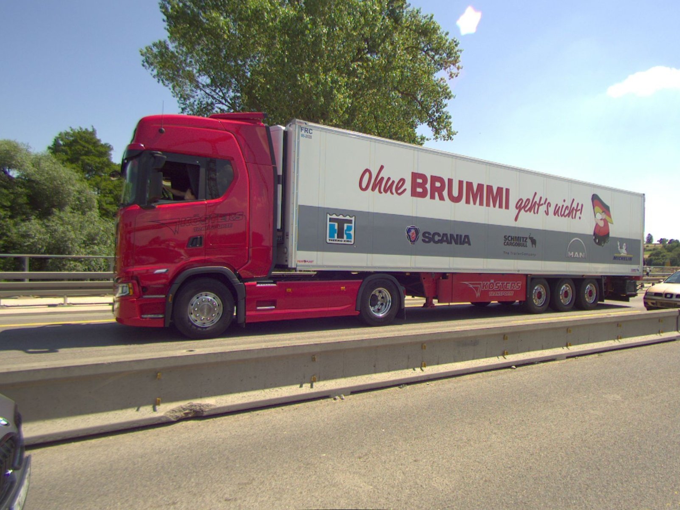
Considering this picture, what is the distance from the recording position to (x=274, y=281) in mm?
8044

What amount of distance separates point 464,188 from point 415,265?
247cm

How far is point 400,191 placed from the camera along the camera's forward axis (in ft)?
30.6

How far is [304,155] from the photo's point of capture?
8.35 m

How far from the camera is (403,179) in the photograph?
9.62 meters

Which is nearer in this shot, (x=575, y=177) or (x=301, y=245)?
(x=301, y=245)

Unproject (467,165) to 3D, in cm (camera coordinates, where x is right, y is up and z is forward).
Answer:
(321, 218, 1049)

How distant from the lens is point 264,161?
7920 millimetres

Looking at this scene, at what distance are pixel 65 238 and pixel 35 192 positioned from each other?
9.43 metres

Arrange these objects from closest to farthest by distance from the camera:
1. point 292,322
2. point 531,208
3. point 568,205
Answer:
point 292,322 < point 531,208 < point 568,205

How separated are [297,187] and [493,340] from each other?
4.56 meters

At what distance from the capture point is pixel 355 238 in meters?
8.86

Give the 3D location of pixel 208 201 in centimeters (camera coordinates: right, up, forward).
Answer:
(-233, 92, 747)

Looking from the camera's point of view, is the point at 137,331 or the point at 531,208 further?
the point at 531,208

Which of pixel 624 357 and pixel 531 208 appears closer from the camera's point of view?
pixel 624 357

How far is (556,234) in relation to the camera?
1240cm

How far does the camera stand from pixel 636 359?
6.30 meters

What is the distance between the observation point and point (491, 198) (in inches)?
438

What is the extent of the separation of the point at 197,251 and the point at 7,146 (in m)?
45.2

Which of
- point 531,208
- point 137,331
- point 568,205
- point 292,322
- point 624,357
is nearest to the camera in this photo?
point 624,357

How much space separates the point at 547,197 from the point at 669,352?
6162 millimetres

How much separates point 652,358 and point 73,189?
5035 cm

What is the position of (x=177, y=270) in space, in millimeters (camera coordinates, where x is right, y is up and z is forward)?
(-2776, -252, 7226)
